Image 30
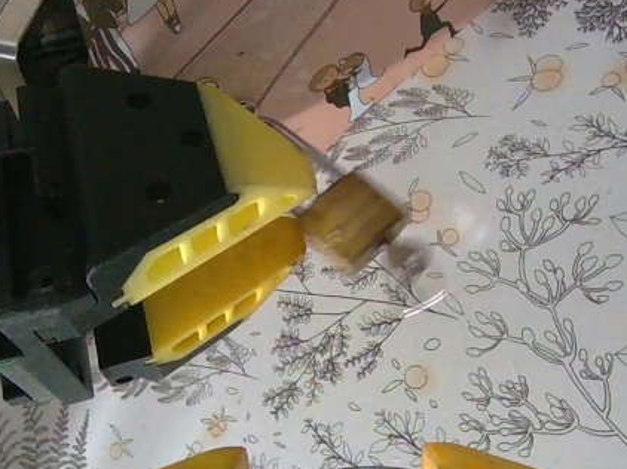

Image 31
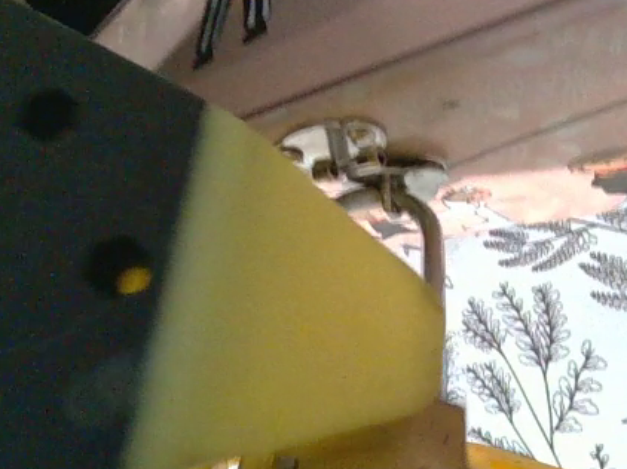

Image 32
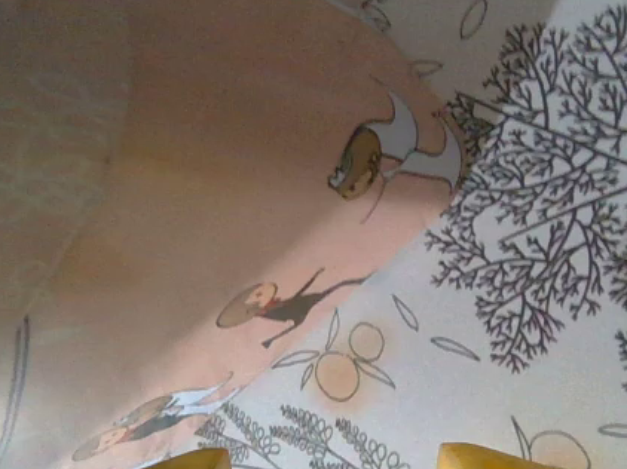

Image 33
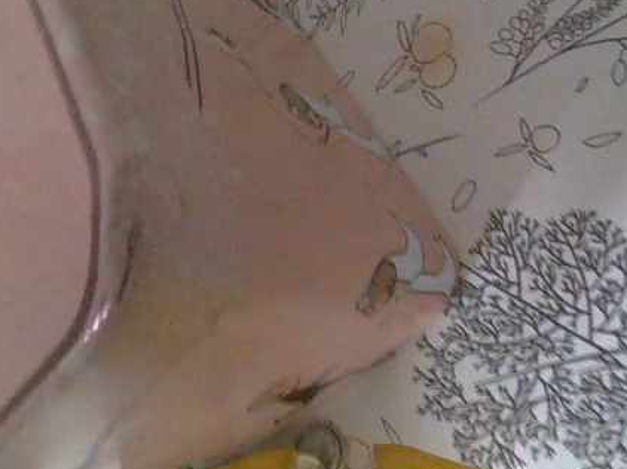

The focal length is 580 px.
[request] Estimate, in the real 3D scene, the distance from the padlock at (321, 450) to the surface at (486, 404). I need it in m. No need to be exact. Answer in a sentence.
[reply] The distance from the padlock at (321, 450) to the surface at (486, 404) is 0.04 m.
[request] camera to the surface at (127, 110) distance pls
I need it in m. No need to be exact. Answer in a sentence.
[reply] The distance from the camera to the surface at (127, 110) is 0.06 m.
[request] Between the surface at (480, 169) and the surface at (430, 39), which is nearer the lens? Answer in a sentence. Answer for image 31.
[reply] Comparing how far the surface at (430, 39) and the surface at (480, 169) are from the camera, the nearer is the surface at (430, 39).
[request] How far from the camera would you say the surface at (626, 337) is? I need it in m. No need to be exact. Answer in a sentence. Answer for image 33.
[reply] The photo places the surface at (626, 337) at a depth of 0.10 m.
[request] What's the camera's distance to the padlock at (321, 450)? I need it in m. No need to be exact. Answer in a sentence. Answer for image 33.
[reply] The padlock at (321, 450) is at a depth of 0.14 m.
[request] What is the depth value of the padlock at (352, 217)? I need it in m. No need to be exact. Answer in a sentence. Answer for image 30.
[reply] Looking through the camera, the padlock at (352, 217) is about 0.18 m away.
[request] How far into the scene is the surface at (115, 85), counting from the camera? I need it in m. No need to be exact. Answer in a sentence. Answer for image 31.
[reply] Along the camera's viewing axis, the surface at (115, 85) is 0.06 m out.
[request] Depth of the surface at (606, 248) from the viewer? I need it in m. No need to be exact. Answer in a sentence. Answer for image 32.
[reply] Along the camera's viewing axis, the surface at (606, 248) is 0.09 m out.
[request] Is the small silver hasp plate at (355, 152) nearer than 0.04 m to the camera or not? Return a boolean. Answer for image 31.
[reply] False
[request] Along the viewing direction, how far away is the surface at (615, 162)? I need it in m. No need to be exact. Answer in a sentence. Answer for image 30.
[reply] Relative to the camera, the surface at (615, 162) sits at a depth of 0.20 m.
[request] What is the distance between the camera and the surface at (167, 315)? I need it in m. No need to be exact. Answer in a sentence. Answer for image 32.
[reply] The z-distance from the camera to the surface at (167, 315) is 0.09 m.
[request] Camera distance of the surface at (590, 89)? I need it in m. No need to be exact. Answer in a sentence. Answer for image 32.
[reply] From the lens, the surface at (590, 89) is about 0.09 m away.
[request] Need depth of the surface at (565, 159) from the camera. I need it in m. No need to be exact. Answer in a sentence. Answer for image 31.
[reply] The depth of the surface at (565, 159) is 0.11 m.
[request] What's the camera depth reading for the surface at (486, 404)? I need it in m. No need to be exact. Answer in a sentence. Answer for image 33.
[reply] The surface at (486, 404) appears at a camera distance of 0.12 m.
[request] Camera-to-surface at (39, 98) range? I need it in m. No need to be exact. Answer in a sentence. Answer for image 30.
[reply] The distance from the camera to the surface at (39, 98) is 0.15 m.
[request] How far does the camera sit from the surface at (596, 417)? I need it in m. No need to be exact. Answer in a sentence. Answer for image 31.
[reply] The distance from the camera to the surface at (596, 417) is 0.13 m.
